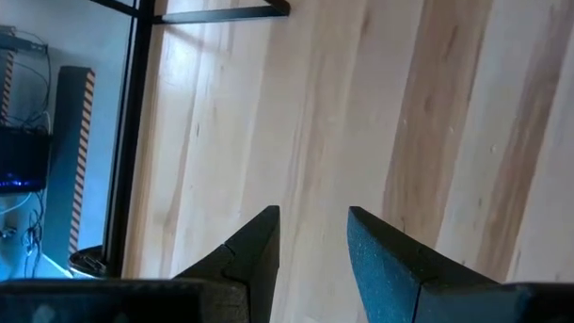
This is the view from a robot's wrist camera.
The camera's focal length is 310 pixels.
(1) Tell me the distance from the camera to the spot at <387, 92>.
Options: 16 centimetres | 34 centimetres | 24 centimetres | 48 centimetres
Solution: 24 centimetres
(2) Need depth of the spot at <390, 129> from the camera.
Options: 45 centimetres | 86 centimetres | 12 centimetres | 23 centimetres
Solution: 23 centimetres
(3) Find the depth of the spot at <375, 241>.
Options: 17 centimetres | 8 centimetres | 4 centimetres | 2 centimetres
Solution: 8 centimetres
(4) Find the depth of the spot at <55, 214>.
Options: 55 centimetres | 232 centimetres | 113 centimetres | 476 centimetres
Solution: 232 centimetres
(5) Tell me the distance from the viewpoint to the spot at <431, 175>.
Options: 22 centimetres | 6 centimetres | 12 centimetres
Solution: 22 centimetres
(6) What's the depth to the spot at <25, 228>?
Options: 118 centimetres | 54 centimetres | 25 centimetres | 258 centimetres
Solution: 258 centimetres
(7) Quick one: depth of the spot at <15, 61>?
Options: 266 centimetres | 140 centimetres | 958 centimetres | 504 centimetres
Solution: 266 centimetres
